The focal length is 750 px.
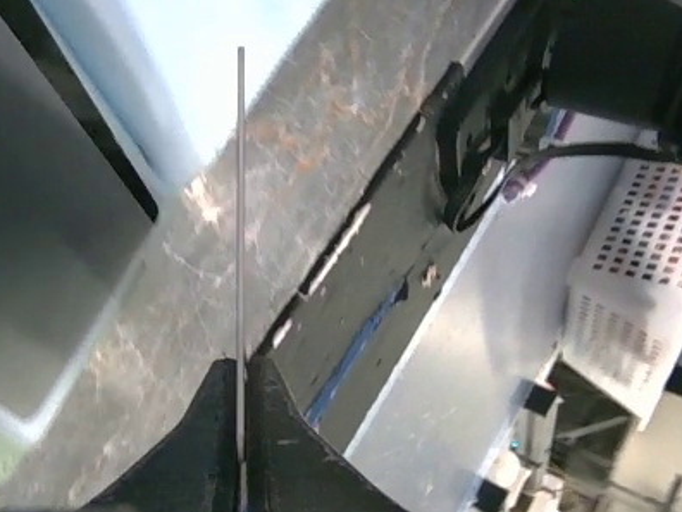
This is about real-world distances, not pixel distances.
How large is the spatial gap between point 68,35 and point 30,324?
0.173ft

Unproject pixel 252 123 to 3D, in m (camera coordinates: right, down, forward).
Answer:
(-0.024, -0.036, 0.201)

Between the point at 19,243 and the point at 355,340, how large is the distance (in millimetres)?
206

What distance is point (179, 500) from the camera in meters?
0.076

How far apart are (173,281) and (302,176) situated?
6.0cm

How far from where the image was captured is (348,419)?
1.105ft

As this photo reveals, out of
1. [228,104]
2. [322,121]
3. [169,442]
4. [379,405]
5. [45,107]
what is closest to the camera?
[169,442]

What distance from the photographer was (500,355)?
22.92 inches

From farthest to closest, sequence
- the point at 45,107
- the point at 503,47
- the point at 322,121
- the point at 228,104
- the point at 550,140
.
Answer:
the point at 550,140 → the point at 503,47 → the point at 322,121 → the point at 228,104 → the point at 45,107

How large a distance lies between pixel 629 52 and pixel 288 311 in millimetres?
195

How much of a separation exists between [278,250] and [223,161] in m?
0.049

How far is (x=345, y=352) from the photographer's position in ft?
1.031

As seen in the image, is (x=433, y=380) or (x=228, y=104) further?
(x=433, y=380)

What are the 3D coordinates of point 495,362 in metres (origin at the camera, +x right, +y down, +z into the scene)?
(0.113, 0.080, 0.572)

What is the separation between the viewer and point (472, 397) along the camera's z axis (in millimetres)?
552

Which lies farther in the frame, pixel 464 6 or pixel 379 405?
pixel 379 405

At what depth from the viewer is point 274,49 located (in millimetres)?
186

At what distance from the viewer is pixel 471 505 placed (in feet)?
2.313

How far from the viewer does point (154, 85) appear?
0.150 metres

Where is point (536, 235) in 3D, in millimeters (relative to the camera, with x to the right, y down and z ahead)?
(134, -14, 539)

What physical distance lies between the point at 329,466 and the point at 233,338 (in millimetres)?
146

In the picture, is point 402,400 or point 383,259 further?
point 402,400

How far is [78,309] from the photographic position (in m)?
0.144
